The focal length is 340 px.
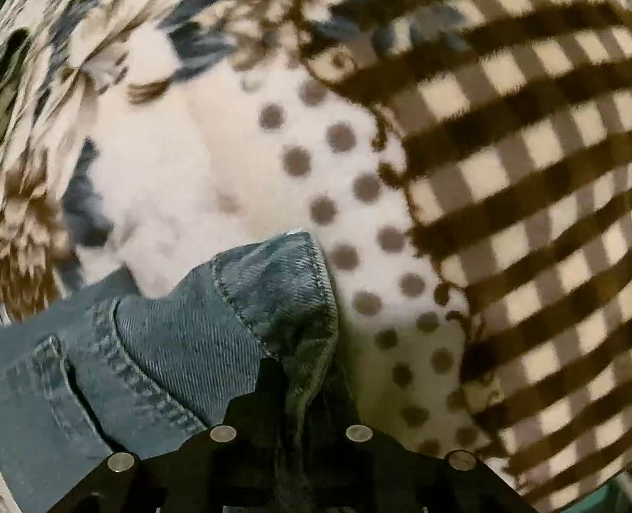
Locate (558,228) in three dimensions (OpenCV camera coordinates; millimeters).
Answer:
(92, -13, 102)

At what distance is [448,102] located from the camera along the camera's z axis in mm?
111

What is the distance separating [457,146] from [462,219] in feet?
0.089

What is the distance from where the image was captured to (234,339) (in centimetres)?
12.5

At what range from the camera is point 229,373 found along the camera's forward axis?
0.409 feet

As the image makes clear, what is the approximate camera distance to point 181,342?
0.423ft

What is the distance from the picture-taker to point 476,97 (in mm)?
107

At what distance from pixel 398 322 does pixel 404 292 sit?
1.2cm

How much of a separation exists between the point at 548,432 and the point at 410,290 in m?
0.095

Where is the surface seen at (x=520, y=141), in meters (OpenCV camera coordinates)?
(0.077, -0.045, 0.104)

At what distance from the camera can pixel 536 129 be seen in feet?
0.333

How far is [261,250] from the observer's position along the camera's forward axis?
0.415 feet

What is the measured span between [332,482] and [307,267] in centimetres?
7.5

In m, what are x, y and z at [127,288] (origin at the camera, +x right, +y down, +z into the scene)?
(-0.096, 0.015, 0.151)

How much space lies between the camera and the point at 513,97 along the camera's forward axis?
0.103 metres

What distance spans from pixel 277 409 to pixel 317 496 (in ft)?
0.101

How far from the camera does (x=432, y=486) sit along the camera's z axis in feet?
0.197

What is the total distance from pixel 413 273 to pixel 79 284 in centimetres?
18.6
